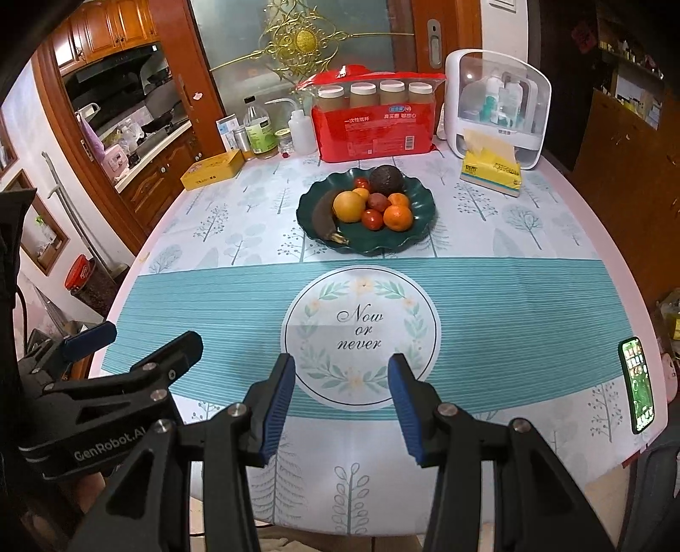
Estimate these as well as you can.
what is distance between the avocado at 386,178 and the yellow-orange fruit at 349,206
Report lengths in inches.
Around 4 inches, point to point.
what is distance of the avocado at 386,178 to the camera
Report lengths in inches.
17 inches.
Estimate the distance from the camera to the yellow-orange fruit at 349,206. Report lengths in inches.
Its depth is about 16 inches.
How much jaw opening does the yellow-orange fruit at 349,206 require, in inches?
roughly 2 inches
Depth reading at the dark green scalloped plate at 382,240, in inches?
Estimated at 16 inches.
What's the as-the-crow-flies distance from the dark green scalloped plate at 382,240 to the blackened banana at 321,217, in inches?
Just about 4 inches.
